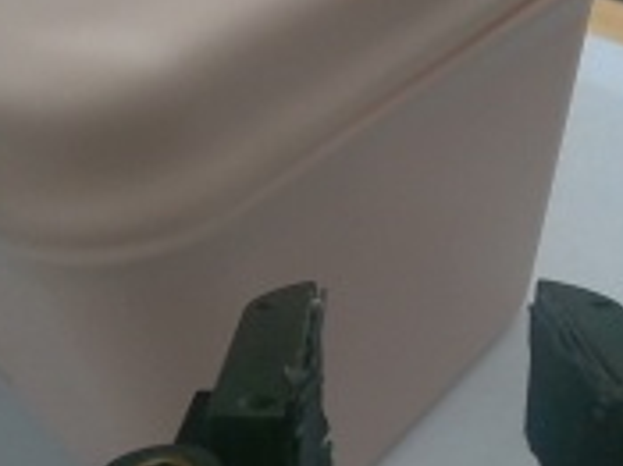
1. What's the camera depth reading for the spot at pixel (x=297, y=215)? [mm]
138 mm.
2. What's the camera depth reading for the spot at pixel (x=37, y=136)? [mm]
107 mm.
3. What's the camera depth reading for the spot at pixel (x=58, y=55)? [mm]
107 mm.
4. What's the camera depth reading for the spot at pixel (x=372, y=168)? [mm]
149 mm.
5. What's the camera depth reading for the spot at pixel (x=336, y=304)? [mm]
165 mm.
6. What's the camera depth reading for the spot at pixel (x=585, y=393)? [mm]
79 mm.
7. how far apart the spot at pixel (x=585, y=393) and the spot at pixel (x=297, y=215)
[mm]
70 mm.
